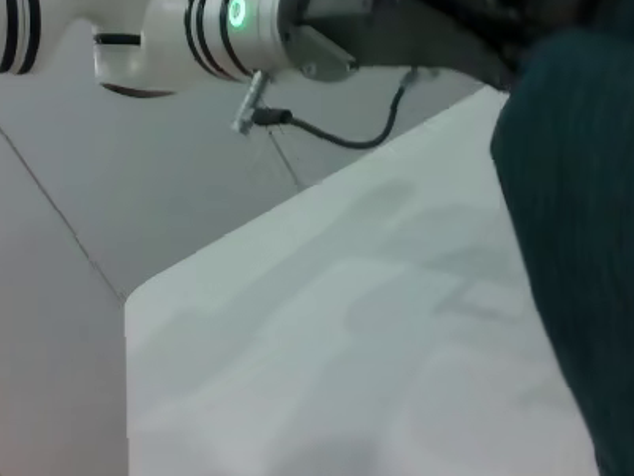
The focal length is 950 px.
[request] Range to the spot at (15, 413)? Give it in meters. Just the number.
[reply] 1.62
[request] Depth of the spot at (48, 263) from the viewer? Give it in meters. Just the number.
[reply] 1.50
[request] Which one is more in the foreground, the spot at (24, 475) or the spot at (11, 146)?
[reply] spot at (11, 146)
[request] What's the camera's distance to the spot at (184, 348)? Give it in meters. Just the number.
[reply] 0.66
[request] Is the spot at (408, 391) at less than 0.7 meters from the camera? Reply YES or NO.
[reply] YES
[request] What depth does the camera see the spot at (367, 144) at? Give it in meters. Just the number.
[reply] 1.41
